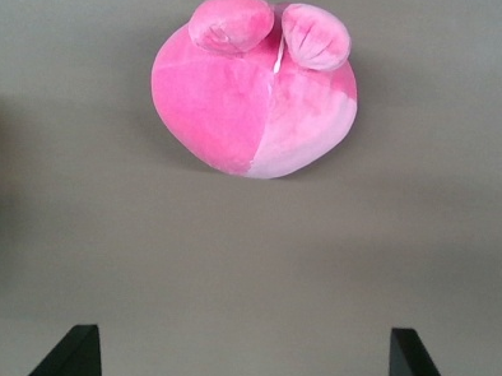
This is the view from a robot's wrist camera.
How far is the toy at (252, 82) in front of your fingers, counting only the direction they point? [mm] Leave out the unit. 221
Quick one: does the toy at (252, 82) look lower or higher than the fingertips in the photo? Higher.
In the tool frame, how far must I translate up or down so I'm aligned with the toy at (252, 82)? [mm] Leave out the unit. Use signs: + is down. -94
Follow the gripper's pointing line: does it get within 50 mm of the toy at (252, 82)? No.
